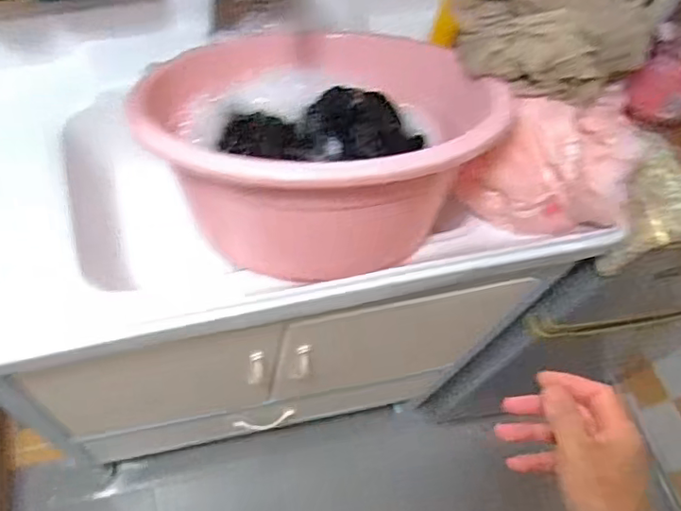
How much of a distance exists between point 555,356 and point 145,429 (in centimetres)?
127.3

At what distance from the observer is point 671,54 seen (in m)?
0.752

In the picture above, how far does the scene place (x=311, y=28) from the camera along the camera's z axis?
84.3 cm

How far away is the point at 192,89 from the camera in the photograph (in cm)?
75.1

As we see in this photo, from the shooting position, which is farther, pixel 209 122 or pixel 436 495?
pixel 436 495

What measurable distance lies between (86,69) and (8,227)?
0.816 feet

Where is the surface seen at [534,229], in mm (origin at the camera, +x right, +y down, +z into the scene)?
(224, -24, 752)

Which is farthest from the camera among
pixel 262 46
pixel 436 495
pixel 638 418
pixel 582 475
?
pixel 638 418

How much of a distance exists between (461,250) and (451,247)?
1.4 centimetres

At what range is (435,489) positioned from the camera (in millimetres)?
1131

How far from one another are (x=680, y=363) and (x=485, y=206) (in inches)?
39.89

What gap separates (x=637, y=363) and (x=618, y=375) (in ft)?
0.255

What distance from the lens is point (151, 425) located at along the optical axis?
3.450 feet

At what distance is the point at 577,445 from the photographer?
0.432 meters

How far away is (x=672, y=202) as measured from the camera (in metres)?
0.761

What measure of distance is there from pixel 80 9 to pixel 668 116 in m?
0.753

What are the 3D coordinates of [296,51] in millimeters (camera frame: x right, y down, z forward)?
(-69, -274, 829)

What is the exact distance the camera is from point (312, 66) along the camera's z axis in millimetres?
825

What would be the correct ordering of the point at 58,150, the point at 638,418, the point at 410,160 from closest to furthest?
1. the point at 410,160
2. the point at 58,150
3. the point at 638,418

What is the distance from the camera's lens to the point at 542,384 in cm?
50.1

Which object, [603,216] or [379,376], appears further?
[379,376]

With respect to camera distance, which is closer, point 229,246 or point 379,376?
point 229,246

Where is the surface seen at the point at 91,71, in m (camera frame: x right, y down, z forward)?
(-0.341, -0.247, 0.766)
